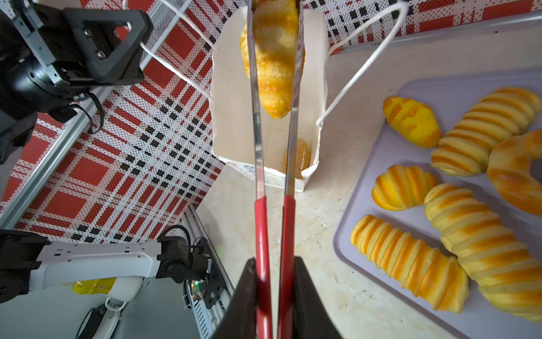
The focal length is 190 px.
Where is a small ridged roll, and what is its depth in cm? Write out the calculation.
Pixel: (426, 272)
Edge pixels: (399, 281), (426, 243)
Span in pixels = √((426 − 399)² + (281 − 243)²) = 47 px
Physical span ≈ 5.9 cm
Distance from the camera = focal length × physical span / span in pixels = 190 × 5.9 / 47 = 23.9 cm
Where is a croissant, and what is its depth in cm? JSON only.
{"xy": [403, 185], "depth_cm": 29.1}
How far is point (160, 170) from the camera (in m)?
0.702
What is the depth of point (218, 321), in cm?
44.6
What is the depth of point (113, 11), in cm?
20.5
